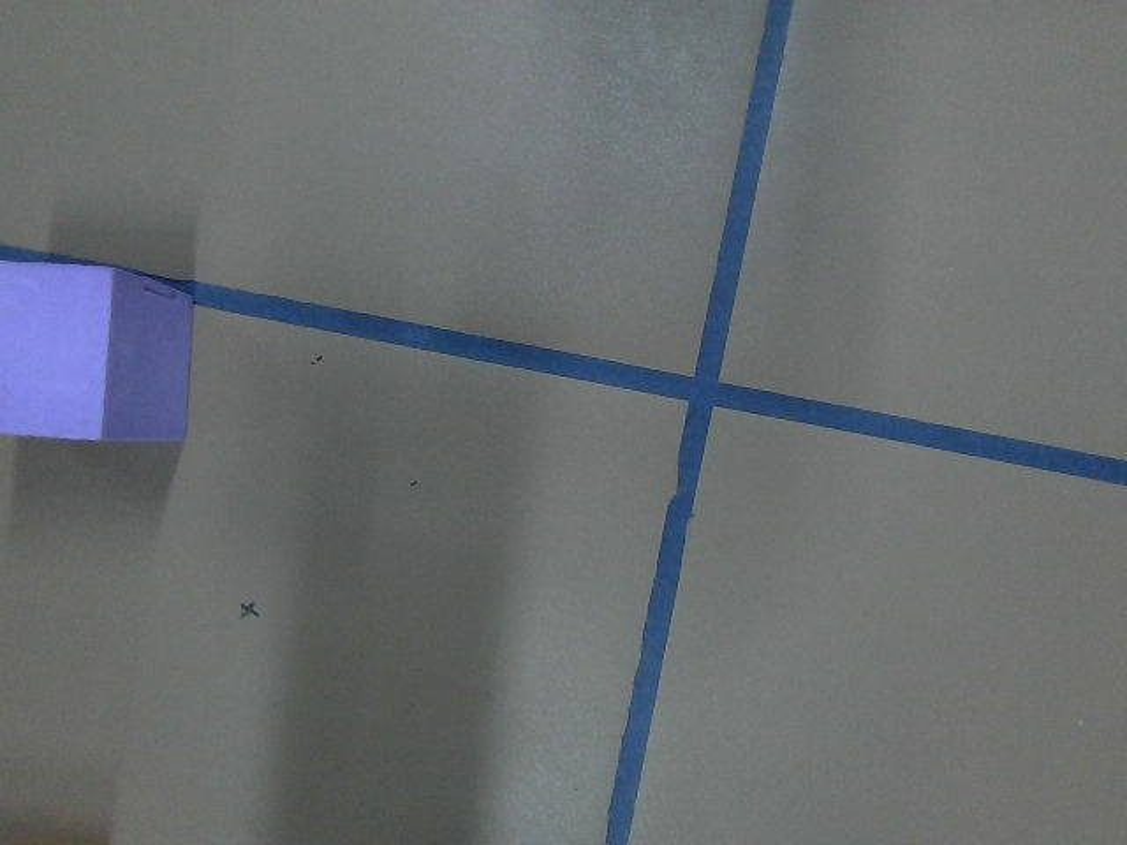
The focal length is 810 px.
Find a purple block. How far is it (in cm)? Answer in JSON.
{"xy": [95, 338], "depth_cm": 27.7}
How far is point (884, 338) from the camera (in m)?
0.334
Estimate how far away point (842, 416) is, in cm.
33.3
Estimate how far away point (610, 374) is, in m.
0.335
